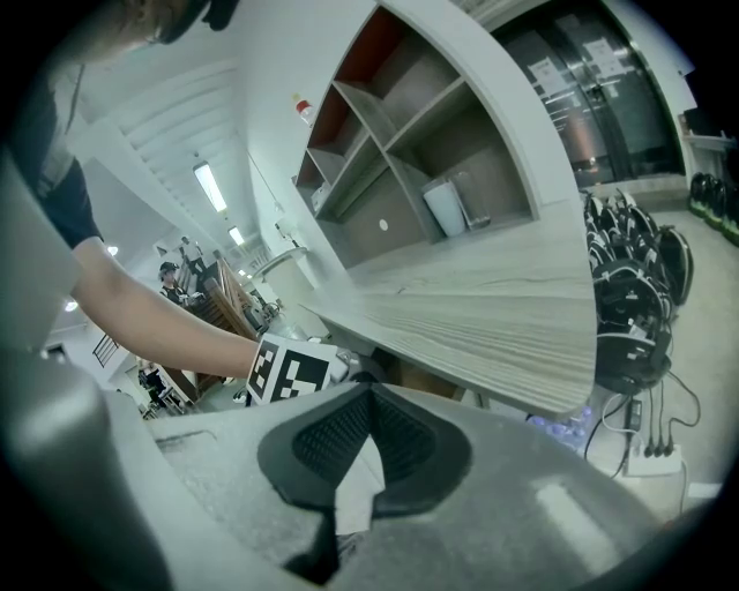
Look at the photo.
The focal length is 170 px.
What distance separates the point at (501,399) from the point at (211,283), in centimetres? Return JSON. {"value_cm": 298.8}
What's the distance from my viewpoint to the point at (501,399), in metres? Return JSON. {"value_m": 0.073}
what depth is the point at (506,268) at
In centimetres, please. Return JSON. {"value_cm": 16.6}
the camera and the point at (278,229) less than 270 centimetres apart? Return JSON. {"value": true}
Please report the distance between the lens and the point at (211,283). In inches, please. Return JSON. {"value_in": 76.7}
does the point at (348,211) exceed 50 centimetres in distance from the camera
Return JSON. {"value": true}
